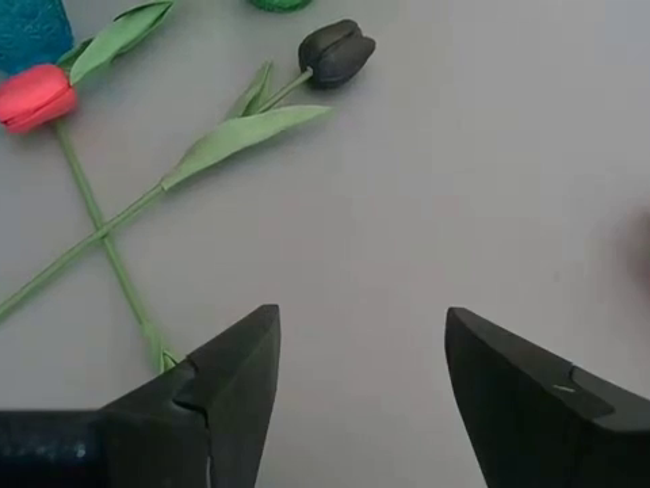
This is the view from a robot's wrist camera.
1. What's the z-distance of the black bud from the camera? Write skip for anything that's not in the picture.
~25.5 centimeters
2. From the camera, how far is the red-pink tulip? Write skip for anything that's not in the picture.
~23.3 centimeters
